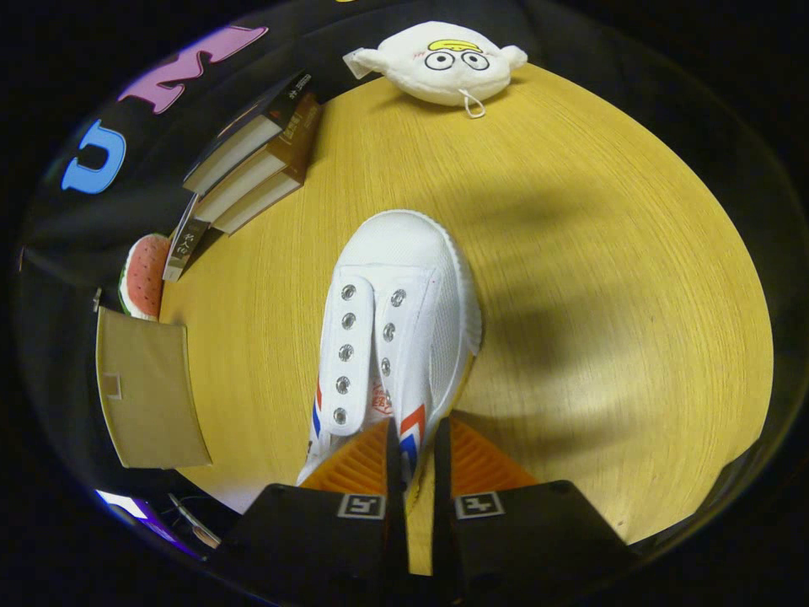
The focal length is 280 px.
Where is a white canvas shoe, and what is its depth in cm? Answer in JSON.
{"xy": [396, 311], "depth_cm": 13.9}
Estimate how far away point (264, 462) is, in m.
0.220
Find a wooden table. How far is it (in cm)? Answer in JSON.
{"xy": [615, 338], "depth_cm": 13.3}
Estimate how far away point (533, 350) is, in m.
0.153
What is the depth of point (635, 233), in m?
0.137
